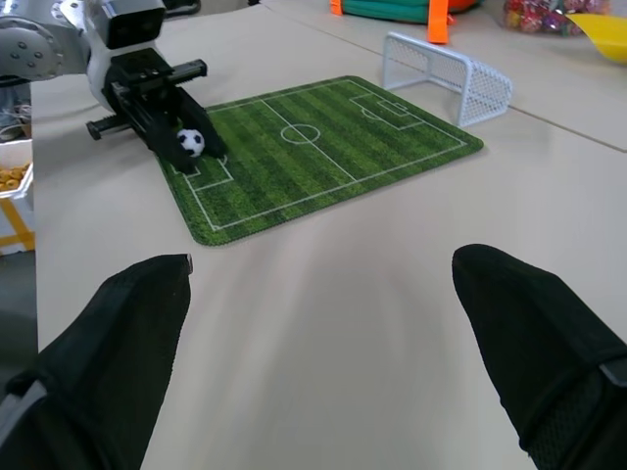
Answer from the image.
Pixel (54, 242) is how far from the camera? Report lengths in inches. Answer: The picture puts pixel (54, 242) at a depth of 9.3 inches.
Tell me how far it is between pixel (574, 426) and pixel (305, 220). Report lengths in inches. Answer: Pixel (574, 426) and pixel (305, 220) sit about 7.5 inches from each other.
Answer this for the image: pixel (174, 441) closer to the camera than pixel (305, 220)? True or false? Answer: True.
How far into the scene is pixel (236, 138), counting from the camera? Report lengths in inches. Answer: Pixel (236, 138) lies at roughly 12.8 inches from the camera.
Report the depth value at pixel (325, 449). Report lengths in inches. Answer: From the lens, pixel (325, 449) is about 5.5 inches away.
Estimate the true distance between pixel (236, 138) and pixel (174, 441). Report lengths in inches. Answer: Pixel (236, 138) and pixel (174, 441) sit about 9.5 inches from each other.
